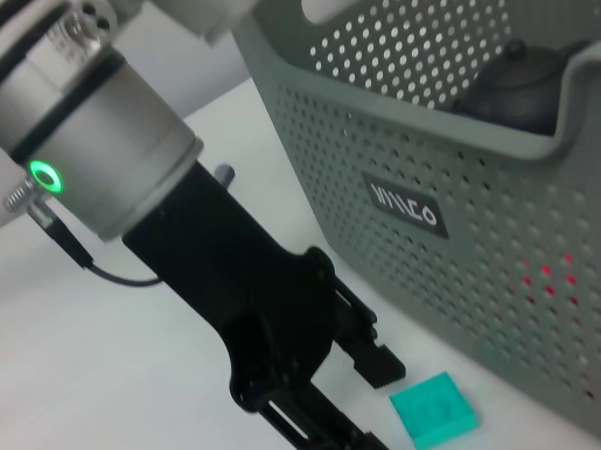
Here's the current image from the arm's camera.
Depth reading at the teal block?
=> about 33.4 cm
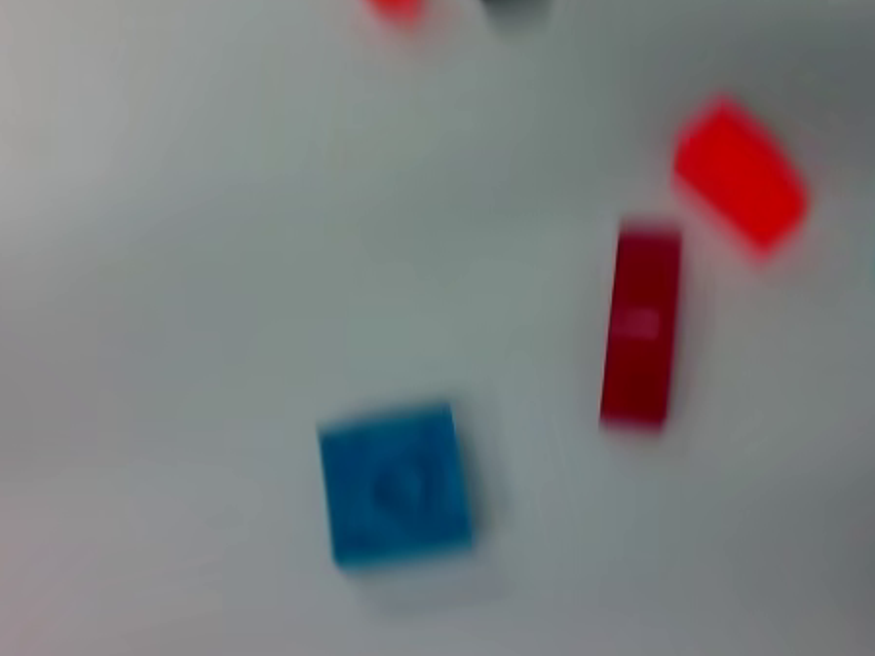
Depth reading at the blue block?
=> about 25.5 cm
